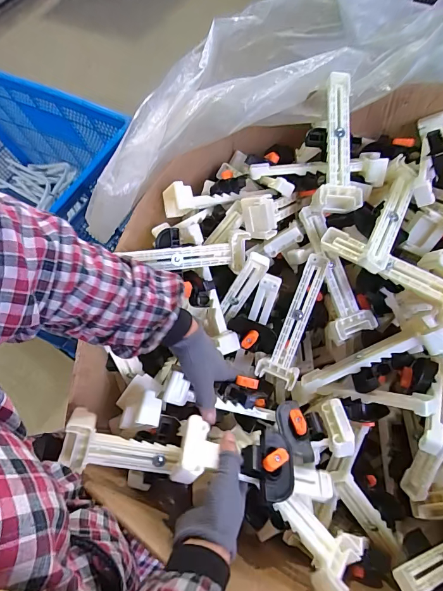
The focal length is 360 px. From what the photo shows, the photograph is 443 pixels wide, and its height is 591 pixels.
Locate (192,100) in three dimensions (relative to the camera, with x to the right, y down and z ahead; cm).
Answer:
(-4.9, -32.3, 58.9)

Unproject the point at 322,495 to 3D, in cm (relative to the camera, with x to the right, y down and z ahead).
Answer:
(12.3, 24.5, 43.5)

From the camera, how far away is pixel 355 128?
24.28 inches

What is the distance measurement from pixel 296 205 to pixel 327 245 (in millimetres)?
117

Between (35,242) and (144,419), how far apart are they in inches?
9.35

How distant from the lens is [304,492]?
0.432 metres

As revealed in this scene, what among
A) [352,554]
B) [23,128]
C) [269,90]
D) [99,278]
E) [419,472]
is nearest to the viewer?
[99,278]

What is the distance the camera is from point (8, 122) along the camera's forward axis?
1.512m

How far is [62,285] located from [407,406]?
16.65 inches

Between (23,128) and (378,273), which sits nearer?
(378,273)

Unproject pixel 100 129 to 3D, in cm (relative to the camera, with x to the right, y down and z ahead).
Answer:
(-38.4, -52.6, 112.6)

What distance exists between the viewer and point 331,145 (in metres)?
0.519

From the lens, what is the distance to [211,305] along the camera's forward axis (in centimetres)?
54.0

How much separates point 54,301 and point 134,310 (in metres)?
0.081

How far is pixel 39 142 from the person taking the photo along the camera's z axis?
1504 millimetres

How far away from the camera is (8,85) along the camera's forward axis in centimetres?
123.4

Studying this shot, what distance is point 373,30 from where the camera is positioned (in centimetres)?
57.5

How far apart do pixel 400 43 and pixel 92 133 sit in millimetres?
964

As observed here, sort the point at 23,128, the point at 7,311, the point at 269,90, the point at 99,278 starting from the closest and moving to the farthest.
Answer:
the point at 7,311
the point at 99,278
the point at 269,90
the point at 23,128

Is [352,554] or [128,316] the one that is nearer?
[128,316]

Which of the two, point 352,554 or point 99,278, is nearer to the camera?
point 99,278

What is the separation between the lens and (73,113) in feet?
3.799

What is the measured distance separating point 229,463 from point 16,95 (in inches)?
57.06
